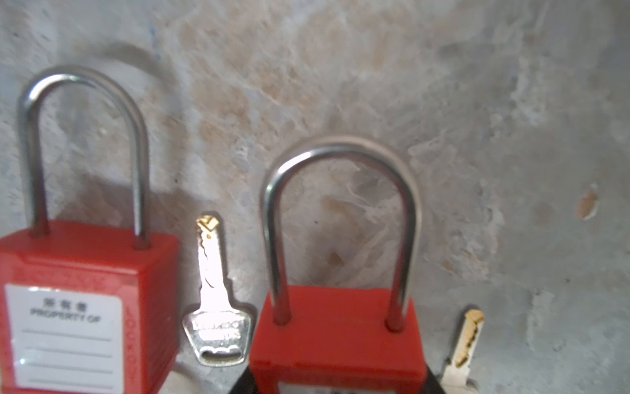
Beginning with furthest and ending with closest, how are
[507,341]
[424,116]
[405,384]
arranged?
[507,341] > [424,116] > [405,384]

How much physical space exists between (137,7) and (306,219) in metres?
0.070

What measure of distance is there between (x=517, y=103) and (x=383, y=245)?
5.8 cm

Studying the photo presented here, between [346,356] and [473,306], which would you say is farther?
[473,306]

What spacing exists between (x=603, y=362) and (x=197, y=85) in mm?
179

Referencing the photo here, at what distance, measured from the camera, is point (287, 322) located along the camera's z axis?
0.222 feet

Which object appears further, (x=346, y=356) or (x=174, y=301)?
(x=174, y=301)

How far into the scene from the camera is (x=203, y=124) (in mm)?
82

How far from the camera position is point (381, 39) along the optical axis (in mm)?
76

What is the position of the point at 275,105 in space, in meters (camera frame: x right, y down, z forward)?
(-0.011, -0.024, 0.081)

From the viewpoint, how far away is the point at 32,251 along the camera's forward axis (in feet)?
0.239

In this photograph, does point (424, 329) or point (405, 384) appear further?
point (424, 329)

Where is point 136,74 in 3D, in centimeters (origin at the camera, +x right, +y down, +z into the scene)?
(-4.8, -3.1, 7.8)

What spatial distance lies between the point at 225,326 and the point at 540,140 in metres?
0.119

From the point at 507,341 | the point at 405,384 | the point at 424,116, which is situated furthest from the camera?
the point at 507,341

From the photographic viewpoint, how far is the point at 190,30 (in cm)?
7.6

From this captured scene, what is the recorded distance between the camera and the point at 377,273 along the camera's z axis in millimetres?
95

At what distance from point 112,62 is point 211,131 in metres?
0.030

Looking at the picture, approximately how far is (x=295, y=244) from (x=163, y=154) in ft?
0.154

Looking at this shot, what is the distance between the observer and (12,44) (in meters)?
0.077

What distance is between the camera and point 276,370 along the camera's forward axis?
0.202 ft

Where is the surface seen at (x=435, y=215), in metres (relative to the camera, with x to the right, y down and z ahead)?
(0.040, 0.006, 0.090)

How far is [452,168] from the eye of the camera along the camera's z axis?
8.5cm
